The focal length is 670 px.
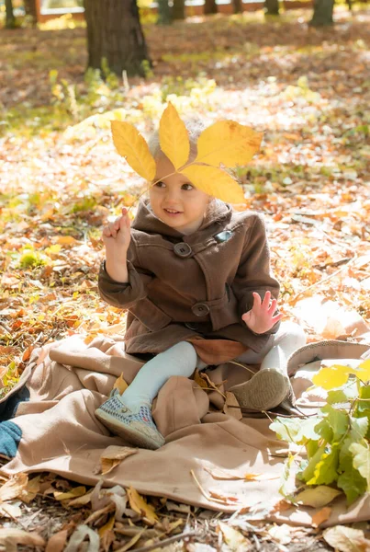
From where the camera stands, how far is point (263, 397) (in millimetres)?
2514

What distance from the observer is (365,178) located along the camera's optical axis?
17.3 ft

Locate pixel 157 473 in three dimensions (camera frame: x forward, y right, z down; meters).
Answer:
(2.16, -0.09, 0.64)

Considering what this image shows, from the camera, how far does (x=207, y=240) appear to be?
2664mm

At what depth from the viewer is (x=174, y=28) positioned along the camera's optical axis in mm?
16484

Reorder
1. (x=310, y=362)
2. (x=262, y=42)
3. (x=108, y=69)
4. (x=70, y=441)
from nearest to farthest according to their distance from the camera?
(x=70, y=441) < (x=310, y=362) < (x=108, y=69) < (x=262, y=42)

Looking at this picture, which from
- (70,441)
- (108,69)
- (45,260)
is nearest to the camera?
(70,441)

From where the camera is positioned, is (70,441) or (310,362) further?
(310,362)

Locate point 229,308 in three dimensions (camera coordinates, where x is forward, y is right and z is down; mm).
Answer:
(2738, 180, 133)

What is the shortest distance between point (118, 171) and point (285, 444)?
11.6 ft

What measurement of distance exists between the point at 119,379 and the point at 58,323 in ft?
2.79

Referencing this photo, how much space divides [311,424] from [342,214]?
2628 millimetres

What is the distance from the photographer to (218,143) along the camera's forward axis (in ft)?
6.97

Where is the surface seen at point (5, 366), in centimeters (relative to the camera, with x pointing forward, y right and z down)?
(299, -80, 40)

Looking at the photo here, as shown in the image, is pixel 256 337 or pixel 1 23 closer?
pixel 256 337

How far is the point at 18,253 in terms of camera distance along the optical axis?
4082 millimetres

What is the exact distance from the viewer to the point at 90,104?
7621 mm

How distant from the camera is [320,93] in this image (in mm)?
8016

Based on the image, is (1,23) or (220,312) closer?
(220,312)

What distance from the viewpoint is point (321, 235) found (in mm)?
4309

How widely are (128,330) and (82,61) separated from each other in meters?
9.05

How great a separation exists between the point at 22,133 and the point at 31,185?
70.3 inches

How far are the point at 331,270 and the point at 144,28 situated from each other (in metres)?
14.5
